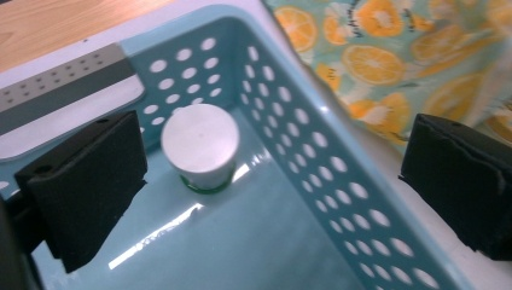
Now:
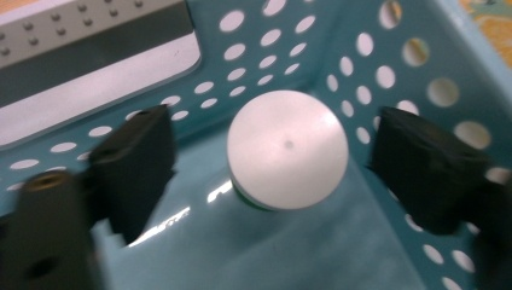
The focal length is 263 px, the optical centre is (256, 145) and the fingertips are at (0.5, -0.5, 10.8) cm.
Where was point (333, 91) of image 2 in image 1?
[246, 104]
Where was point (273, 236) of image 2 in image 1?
[214, 212]
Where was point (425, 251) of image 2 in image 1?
[318, 206]
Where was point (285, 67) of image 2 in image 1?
[209, 91]
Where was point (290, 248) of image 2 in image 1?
[227, 219]
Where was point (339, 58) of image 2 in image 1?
[242, 82]
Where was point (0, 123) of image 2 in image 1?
out of view
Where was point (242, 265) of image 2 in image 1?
[192, 238]
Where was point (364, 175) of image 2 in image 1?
[277, 163]
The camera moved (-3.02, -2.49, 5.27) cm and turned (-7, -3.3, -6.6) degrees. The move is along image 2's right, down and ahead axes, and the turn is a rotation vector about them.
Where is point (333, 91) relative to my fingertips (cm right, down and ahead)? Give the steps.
Same point in image 1: (246, 104)
Lens distortion: small
Corrected for the turn = (246, 104) rotated by (7, 3.3, 6.6) degrees = (268, 70)
Parallax in x = 268 − 333 = -65 px
Pixels from centre = 268 − 256 = 12 px
Depth = (focal length × move right − pixels from centre × move ahead) ÷ parallax = (263 × (-3.02) − 12 × 5.27) ÷ (-65) = (-794.26 − 63.24) ÷ (-65) = -857.5 ÷ (-65) = 13.2 cm
Right of the camera = (x − centre x) × depth ÷ focal length = (333 − 256) × 13.2 ÷ 263 = 3.9 cm
Down from the camera = (y − centre y) × depth ÷ focal length = (91 − 145) × 13.2 ÷ 263 = -2.7 cm
From the fingertips = (right, down, depth) − fingertips = (3.9, -2.7, 13.2) − (0.5, -0.5, 10.8) = (3.4, -2.2, 2.4) cm
If I closed now, would that point be between the fingertips? no
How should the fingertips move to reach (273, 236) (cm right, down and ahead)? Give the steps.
Same point in image 1: (214, 212)
Lens distortion: small
Corrected for the turn = (214, 212) rotated by (7, 3.3, 6.6) degrees = (225, 174)
Parallax in y = 174 − 236 = -62 px
Pixels from centre = 174 − 145 = 29 px
Depth = (focal length × move down − pixels from centre × move ahead) ÷ parallax = (263 × (-2.49) − 29 × 5.27) ÷ (-62) = (-654.87 − 152.83) ÷ (-62) = -807.7 ÷ (-62) = 13.0 cm
Right of the camera = (x − centre x) × depth ÷ focal length = (273 − 256) × 13.0 ÷ 263 = 0.8 cm
Down from the camera = (y − centre y) × depth ÷ focal length = (236 − 145) × 13.0 ÷ 263 = 4.5 cm
From the fingertips = (right, down, depth) − fingertips = (0.8, 4.5, 13.0) − (0.5, -0.5, 10.8) = (0.3, 5.0, 2.2) cm
If I closed now, would that point be between the fingertips? no
